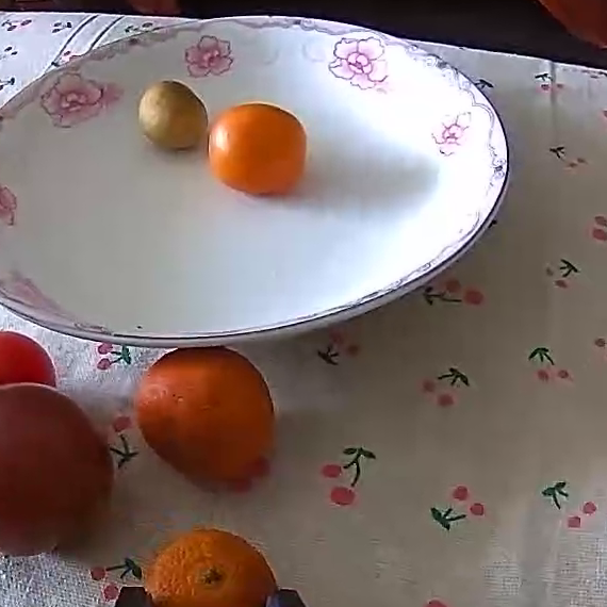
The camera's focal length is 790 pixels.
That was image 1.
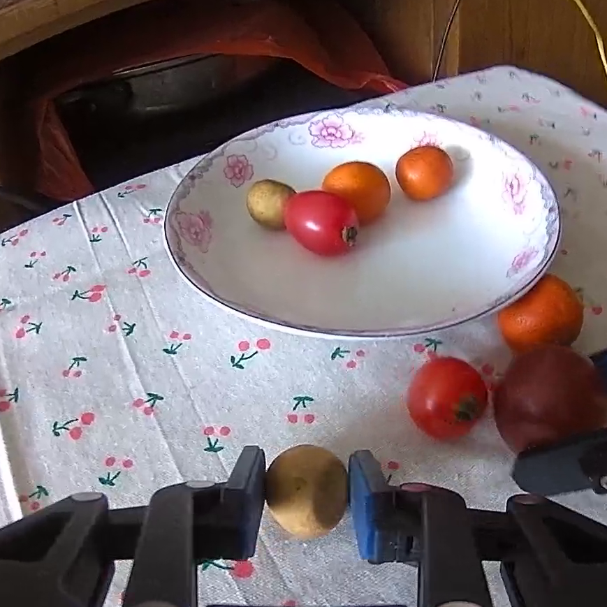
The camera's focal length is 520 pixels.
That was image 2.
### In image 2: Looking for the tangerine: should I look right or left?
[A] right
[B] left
A

